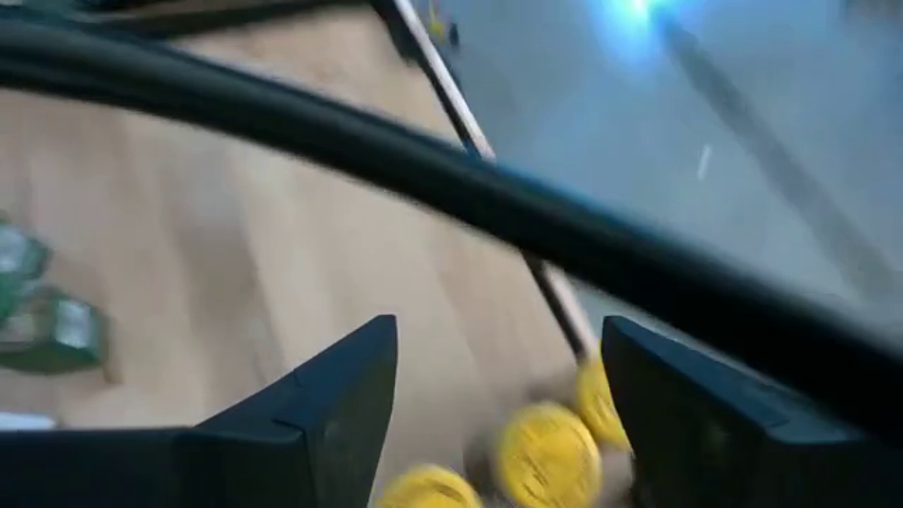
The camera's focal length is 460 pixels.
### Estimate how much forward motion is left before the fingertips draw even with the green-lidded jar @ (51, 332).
Approximately 153 mm.

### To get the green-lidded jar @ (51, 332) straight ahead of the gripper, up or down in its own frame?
To aim directly at the green-lidded jar @ (51, 332), the end effector must shift, in its own frame, down.

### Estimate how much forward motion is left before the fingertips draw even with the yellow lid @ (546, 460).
Approximately 66 mm.

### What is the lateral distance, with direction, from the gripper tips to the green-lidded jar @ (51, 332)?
Something like 268 mm left.

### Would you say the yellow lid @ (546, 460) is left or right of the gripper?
Right!

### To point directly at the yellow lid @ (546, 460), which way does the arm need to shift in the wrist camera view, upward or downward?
Shift down, then it points at the yellow lid @ (546, 460).

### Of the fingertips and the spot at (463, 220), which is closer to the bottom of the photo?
The fingertips are closer to the bottom edge than the spot at (463, 220).

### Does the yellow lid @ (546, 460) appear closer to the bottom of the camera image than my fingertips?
Yes.

